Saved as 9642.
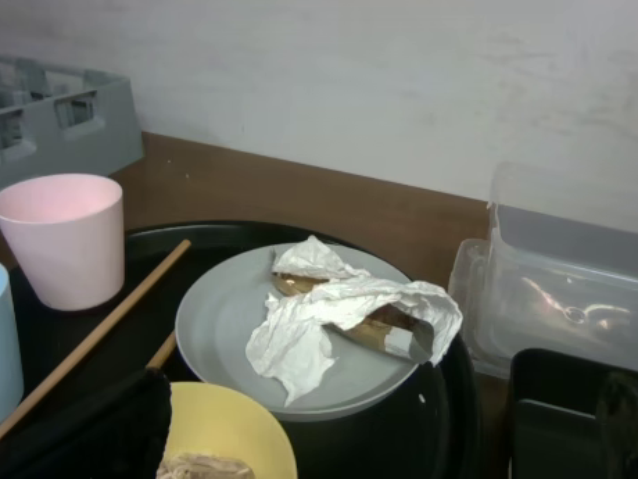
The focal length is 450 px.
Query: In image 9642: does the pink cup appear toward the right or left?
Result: Left.
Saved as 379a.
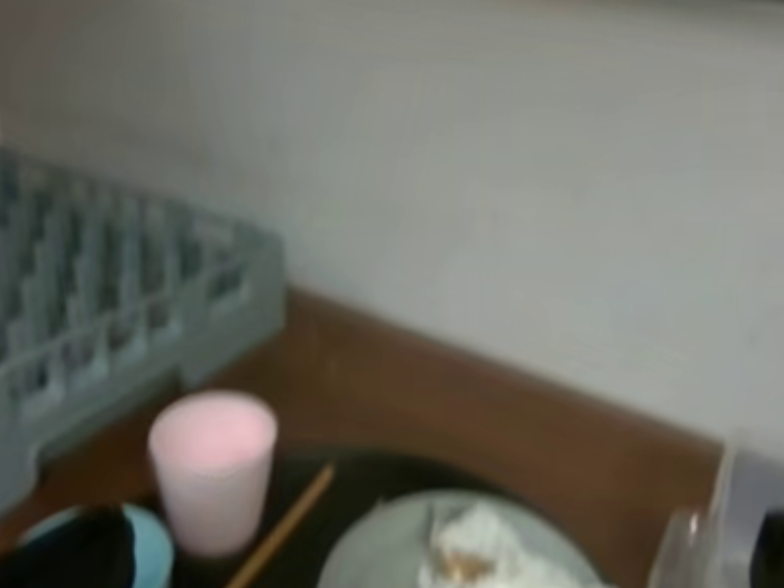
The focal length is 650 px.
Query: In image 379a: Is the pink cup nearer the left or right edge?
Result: Left.
